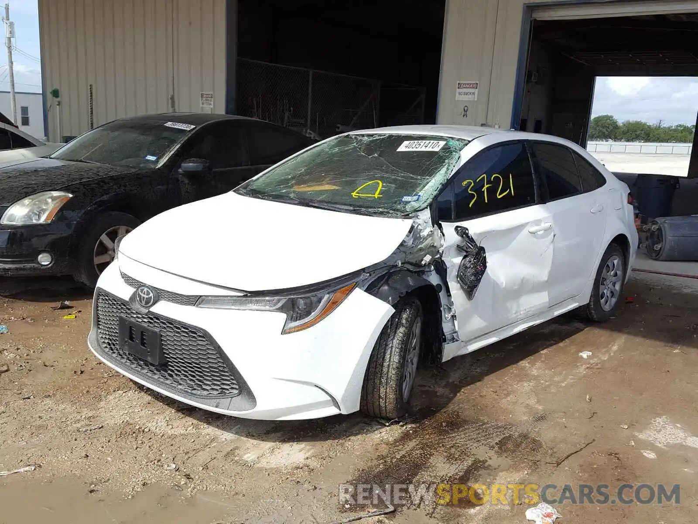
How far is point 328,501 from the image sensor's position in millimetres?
2736

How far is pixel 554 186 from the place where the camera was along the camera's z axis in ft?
14.8

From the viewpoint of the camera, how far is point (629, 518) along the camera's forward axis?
2.75 metres

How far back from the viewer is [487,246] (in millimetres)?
3775

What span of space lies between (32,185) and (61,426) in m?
2.55

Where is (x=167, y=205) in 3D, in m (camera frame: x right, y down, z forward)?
(-1.60, -0.50, 5.64)

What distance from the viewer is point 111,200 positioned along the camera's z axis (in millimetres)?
5230

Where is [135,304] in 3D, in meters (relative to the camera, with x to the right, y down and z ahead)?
(-1.05, 0.21, 3.12)

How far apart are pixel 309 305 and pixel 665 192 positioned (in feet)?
30.2

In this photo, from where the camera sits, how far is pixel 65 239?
4969mm

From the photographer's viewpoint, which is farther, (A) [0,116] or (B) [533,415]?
(A) [0,116]

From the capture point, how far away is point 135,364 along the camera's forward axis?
3.24m

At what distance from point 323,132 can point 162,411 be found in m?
10.4

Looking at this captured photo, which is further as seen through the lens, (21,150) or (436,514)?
(21,150)

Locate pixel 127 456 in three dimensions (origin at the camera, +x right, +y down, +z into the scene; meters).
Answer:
(-1.04, 0.91, 3.00)

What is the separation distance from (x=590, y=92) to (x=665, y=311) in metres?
16.3

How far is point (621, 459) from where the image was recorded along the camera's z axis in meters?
3.21

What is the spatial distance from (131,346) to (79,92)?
10264 millimetres

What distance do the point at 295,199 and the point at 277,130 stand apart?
3.12 m

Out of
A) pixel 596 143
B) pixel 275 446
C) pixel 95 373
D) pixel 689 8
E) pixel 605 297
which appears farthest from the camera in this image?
pixel 596 143

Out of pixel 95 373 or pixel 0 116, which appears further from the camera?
pixel 0 116

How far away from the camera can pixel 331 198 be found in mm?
3871

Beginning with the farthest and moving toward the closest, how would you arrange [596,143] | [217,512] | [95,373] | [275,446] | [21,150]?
[596,143]
[21,150]
[95,373]
[275,446]
[217,512]
